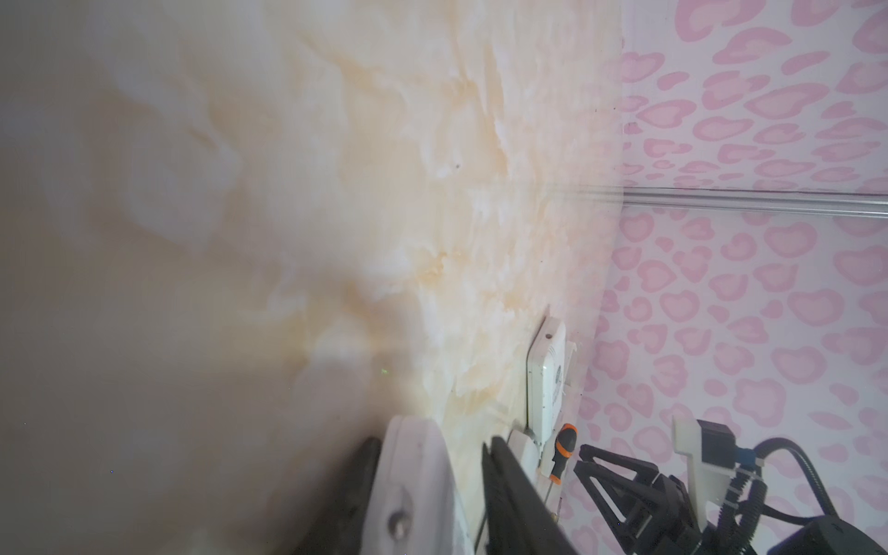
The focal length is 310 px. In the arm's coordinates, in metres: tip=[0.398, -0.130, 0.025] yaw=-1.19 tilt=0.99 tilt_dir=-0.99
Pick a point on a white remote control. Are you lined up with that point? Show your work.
White remote control: pixel (417, 480)
Spot straight below the gripper: (429, 457)
Error right in the image ≈ -0.010 m
Error up in the image ≈ 0.004 m
Image right, in the arm's axes = (cos(yaw), sin(yaw)) = (cos(-1.19), sin(-1.19)) = (0.372, -0.928)
Image up, in the arm's axes = (-sin(yaw), cos(yaw)) = (0.928, 0.372)
Move = error right × image right + error up × image up = -0.010 × (0.372, -0.928) + 0.004 × (0.928, 0.372) = (0.000, 0.011) m
Target = tip + move = (0.398, -0.130) + (0.000, 0.011) = (0.398, -0.119) m
Distance to move = √(0.000² + 0.011²) = 0.011 m
Lined up (within 0.02 m)? 0.011 < 0.02, so yes
